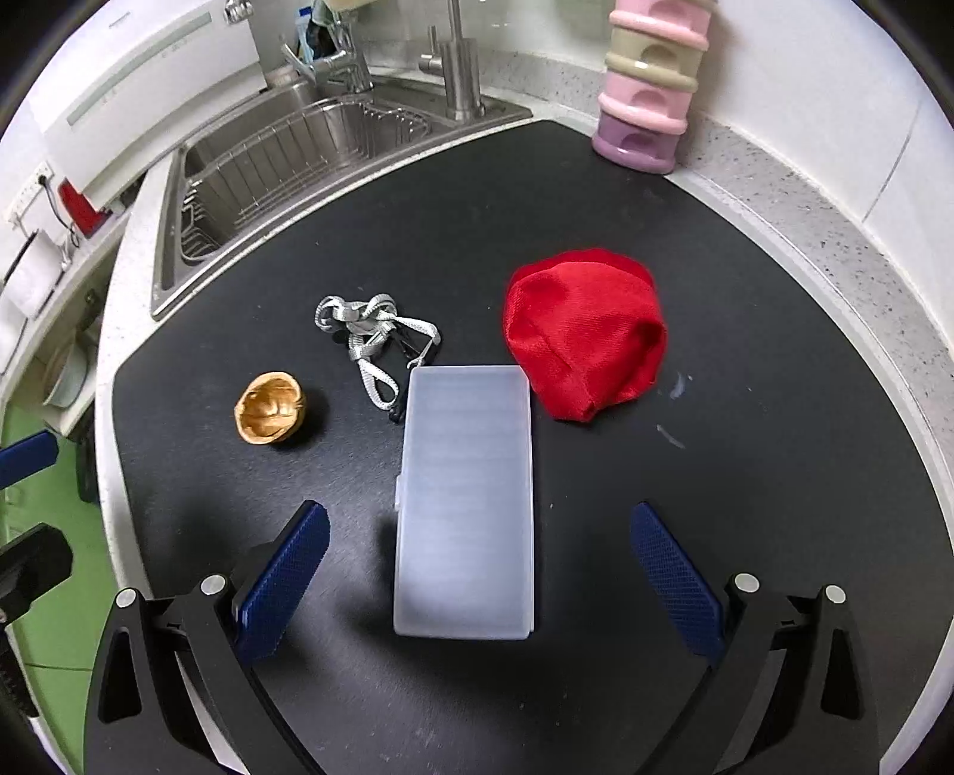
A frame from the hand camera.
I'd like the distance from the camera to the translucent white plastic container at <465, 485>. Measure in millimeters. 135 mm
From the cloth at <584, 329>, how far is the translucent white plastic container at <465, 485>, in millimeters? 71 mm
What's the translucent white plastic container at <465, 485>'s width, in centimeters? 5.2 cm
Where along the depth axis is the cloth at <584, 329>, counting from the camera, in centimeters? 11.8 cm
